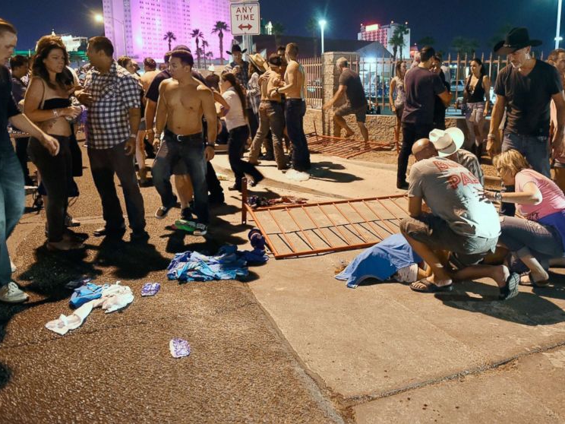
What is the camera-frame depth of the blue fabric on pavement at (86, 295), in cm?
464.5
